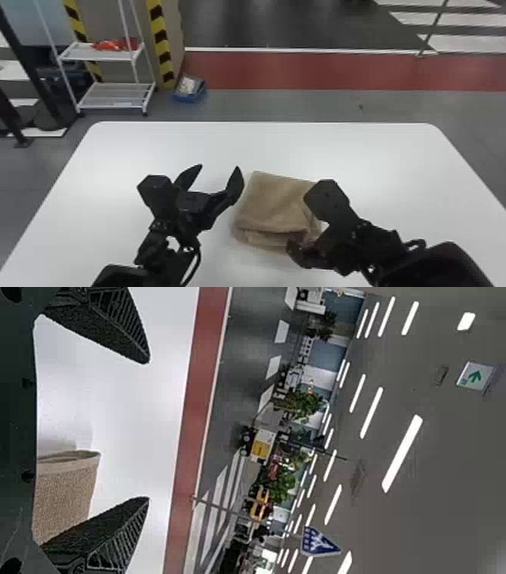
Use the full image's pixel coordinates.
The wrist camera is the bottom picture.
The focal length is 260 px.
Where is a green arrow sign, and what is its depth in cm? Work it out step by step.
Pixel: (475, 376)
Edges: (472, 388), (477, 364)
Span in pixels = √((477 - 472)² + (388 - 364)²) = 25 px
True span ≈ 23.7 cm
Depth = focal length × true span / span in pixels = 260 × 23.7 / 25 = 246.5 cm
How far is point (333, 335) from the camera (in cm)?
1385.5
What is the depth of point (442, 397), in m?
3.19
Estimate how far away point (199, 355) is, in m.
2.60
